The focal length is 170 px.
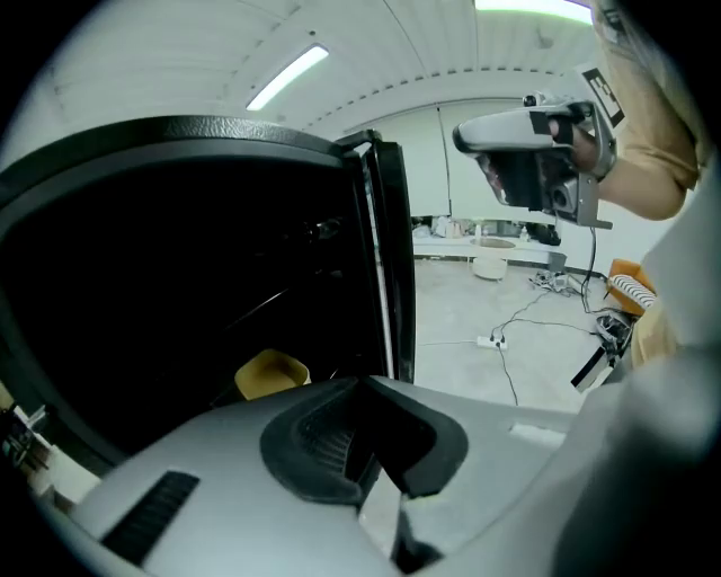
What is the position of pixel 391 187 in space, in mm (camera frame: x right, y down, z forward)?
(46, -143, 217)

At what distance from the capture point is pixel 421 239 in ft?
8.310

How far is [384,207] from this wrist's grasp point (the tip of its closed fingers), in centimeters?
21.3

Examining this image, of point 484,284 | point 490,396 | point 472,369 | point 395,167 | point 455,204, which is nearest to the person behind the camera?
point 395,167

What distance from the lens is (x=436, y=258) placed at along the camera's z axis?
2555mm

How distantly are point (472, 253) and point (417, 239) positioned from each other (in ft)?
2.830

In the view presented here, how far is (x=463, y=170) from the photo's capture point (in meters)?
1.966

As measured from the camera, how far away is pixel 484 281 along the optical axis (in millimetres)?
1728

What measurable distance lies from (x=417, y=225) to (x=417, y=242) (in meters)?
0.412

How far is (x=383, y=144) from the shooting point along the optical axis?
184 millimetres

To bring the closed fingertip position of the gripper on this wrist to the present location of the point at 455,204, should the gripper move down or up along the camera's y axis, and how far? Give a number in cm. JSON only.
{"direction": "up", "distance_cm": 135.0}

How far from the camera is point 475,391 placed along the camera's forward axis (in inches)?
28.78

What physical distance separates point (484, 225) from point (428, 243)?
0.963 m

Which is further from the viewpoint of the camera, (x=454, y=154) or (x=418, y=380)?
(x=454, y=154)

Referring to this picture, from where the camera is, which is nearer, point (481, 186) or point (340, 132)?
point (481, 186)

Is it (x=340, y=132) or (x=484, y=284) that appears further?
(x=340, y=132)

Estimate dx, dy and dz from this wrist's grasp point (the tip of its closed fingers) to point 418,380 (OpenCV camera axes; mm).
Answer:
(343, 488, 789)

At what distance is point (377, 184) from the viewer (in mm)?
217

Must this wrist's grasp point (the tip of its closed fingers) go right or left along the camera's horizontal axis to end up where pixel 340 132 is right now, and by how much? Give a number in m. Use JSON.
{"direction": "left", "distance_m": 0.324}

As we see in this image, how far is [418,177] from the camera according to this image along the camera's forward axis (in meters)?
2.327

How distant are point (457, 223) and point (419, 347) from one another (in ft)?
6.900

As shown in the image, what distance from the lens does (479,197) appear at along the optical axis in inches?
80.46

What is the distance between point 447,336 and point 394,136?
9.715 ft

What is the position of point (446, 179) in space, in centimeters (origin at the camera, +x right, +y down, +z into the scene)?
(132.9, -164.9, 214.6)

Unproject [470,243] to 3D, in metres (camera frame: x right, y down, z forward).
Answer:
(1.476, -0.590, 1.977)

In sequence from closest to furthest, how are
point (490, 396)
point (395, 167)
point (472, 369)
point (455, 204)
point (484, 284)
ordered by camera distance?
1. point (395, 167)
2. point (490, 396)
3. point (472, 369)
4. point (484, 284)
5. point (455, 204)

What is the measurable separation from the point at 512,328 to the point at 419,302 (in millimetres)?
836
